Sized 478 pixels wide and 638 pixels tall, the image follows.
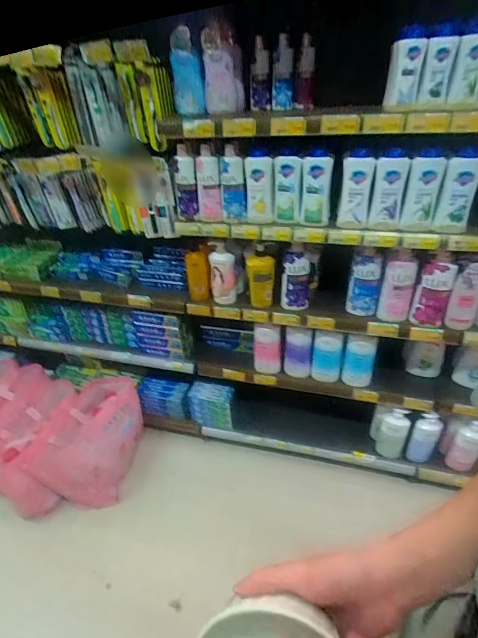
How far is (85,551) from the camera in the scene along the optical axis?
1.329 meters

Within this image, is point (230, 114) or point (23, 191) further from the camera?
point (23, 191)

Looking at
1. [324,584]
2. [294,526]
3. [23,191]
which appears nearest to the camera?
[324,584]

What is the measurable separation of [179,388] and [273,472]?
22.60 inches

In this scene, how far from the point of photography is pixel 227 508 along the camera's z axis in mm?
1558

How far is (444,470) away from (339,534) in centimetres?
49.5

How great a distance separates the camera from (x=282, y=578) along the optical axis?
0.289 m

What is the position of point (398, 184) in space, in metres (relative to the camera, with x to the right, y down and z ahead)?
(0.404, -0.340, 0.912)

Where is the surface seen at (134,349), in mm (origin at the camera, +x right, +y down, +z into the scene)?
(-465, 135, 1602)

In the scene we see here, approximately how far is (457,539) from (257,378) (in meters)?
1.139

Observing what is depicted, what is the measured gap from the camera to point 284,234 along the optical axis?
105.5cm

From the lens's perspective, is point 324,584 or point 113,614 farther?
point 113,614

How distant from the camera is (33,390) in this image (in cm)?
158.2

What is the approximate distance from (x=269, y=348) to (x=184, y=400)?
0.501 m

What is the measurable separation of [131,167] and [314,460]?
1.374 meters

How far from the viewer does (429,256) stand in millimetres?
1016

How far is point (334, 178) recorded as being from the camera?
3.141 ft

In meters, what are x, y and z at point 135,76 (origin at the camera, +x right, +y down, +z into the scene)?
(-0.288, -0.672, 0.997)

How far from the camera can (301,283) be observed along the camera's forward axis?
3.899 feet

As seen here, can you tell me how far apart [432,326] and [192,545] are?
123.7 centimetres

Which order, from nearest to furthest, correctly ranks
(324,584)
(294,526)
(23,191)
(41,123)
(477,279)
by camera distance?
1. (324,584)
2. (477,279)
3. (41,123)
4. (23,191)
5. (294,526)

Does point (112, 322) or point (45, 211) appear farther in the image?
point (112, 322)

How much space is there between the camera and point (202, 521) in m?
1.511
